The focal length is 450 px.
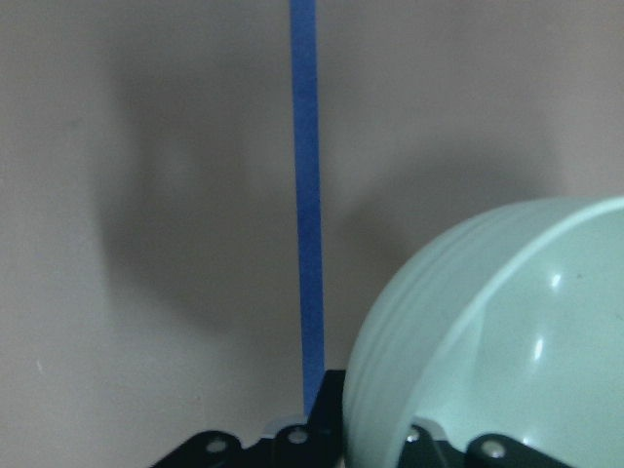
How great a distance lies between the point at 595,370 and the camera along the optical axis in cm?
16.0

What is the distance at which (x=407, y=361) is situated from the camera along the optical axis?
103mm

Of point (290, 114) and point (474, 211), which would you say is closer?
point (290, 114)

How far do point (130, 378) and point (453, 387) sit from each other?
0.416 feet

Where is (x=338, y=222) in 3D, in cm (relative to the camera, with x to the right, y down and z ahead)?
(1.0, -0.5, 18.9)

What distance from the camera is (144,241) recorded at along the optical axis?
175 mm

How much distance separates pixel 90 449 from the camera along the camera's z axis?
18.6 centimetres

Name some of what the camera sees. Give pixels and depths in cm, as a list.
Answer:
- bowl (508,341): 16.1 cm

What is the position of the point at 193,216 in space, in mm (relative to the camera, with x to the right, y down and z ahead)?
(-47, -7, 177)

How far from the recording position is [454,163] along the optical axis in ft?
0.64

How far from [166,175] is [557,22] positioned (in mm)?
175

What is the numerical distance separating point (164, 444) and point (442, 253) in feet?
0.48

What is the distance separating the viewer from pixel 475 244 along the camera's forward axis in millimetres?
114

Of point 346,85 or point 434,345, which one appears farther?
point 346,85

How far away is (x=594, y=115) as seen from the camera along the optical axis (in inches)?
8.12

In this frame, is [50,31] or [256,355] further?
[256,355]

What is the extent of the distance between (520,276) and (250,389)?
11.8 cm

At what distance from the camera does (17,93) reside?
155 millimetres
